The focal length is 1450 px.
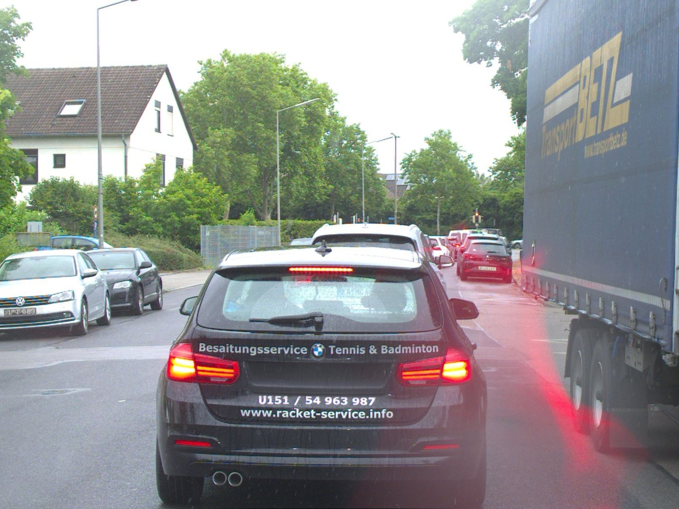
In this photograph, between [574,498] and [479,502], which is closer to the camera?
[479,502]

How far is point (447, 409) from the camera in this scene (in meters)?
7.06

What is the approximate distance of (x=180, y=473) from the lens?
23.1 ft

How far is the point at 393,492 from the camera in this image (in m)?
7.02

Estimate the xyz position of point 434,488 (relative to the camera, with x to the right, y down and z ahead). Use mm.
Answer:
(461, 1124, 7039)

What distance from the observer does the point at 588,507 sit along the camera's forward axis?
8082 millimetres

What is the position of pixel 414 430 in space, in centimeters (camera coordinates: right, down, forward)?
(36, 84, 702)

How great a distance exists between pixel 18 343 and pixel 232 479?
49.5 feet

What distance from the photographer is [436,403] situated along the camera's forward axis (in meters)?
7.07

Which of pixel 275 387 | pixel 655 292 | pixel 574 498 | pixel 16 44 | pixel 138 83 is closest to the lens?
pixel 275 387

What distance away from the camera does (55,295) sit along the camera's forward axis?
23026mm

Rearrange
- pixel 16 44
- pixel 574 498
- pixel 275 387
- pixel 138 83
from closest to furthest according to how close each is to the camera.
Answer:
pixel 275 387
pixel 574 498
pixel 16 44
pixel 138 83

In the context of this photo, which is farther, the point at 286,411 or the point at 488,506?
the point at 488,506

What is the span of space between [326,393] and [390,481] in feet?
1.70

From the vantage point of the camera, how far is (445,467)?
6985 millimetres

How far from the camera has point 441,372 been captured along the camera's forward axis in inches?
280

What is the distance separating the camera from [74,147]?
6986 cm

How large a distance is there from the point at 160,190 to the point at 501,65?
26.6 m

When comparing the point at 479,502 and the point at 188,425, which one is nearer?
the point at 188,425

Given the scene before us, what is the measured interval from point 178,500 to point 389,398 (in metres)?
1.20

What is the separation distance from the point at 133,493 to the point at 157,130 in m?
63.9

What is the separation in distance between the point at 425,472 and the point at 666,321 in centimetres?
159

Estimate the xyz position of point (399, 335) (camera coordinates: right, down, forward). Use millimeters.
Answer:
(291, 391, 7091)
